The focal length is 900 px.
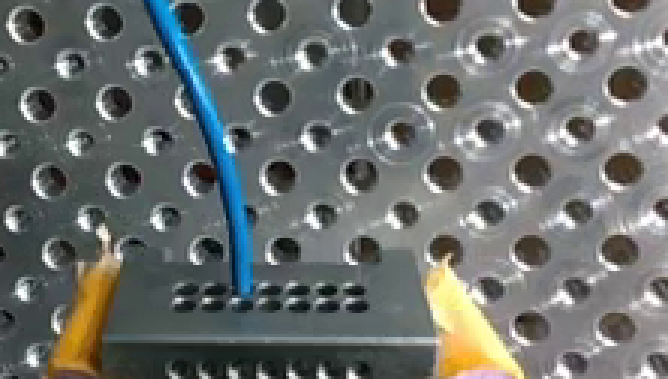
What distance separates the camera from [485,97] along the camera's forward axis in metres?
0.215

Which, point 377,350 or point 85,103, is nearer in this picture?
point 377,350

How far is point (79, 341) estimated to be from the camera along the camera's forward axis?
0.117 meters

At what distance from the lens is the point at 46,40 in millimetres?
217

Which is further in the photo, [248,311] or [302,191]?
[302,191]

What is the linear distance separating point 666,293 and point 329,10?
0.107 m

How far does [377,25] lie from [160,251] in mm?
80

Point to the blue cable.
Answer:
[167, 40]

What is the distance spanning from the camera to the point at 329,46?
0.214m

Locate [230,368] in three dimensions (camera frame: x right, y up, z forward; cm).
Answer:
(-1.3, -2.2, 11.3)

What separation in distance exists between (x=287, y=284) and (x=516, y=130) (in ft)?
0.362

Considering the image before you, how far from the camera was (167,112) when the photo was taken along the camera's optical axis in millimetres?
221

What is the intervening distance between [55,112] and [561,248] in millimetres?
129

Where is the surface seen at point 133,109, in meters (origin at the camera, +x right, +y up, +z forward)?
(-0.050, 0.020, 0.222)

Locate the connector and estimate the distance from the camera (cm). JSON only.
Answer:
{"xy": [272, 329], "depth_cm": 11.3}

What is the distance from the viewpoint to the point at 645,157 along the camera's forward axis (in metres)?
0.217

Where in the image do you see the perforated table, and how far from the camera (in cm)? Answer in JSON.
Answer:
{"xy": [591, 82], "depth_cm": 21.2}

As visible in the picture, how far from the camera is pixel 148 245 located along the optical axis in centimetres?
23.3

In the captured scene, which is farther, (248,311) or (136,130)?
(136,130)

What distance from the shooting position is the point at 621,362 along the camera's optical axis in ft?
0.766
